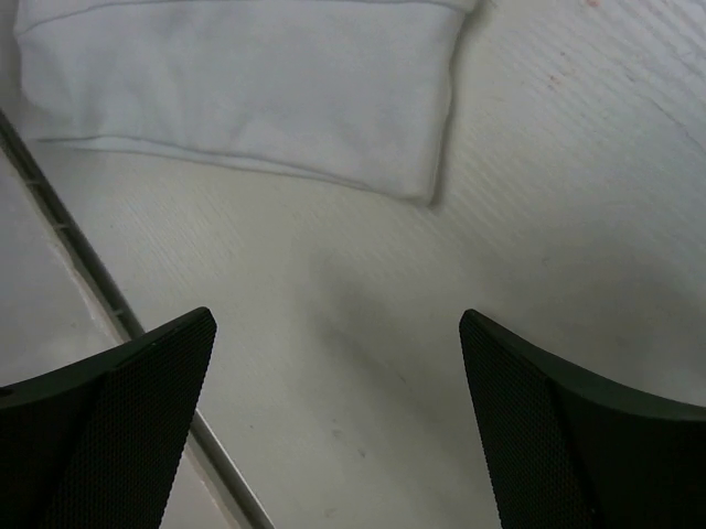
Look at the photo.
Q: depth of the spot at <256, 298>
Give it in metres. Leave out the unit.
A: 0.23
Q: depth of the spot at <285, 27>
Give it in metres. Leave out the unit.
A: 0.18
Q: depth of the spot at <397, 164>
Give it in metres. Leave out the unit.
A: 0.17
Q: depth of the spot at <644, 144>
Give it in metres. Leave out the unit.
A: 0.12
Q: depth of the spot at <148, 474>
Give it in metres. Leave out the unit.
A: 0.10
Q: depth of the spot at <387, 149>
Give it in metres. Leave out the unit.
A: 0.17
